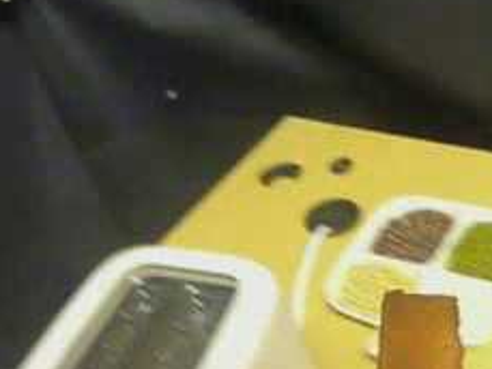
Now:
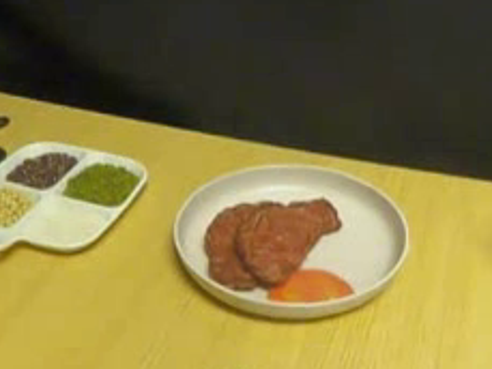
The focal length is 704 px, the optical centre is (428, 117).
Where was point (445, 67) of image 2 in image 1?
out of view
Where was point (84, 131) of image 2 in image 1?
[446, 175]
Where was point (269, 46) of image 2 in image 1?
out of view
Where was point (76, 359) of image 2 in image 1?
out of view
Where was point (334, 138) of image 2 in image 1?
out of view
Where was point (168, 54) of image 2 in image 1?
out of view
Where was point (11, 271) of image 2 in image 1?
out of view
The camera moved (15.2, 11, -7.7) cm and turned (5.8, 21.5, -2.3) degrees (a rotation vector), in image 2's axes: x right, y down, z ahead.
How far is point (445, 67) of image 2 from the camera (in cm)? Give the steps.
Same point in image 1: out of view, so can't triangulate
Estimated depth ≈ 75.0 cm
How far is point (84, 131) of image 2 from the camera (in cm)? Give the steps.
Same point in image 1: (446, 175)
Lens distortion: too large to triangulate
Estimated depth ≈ 73.6 cm
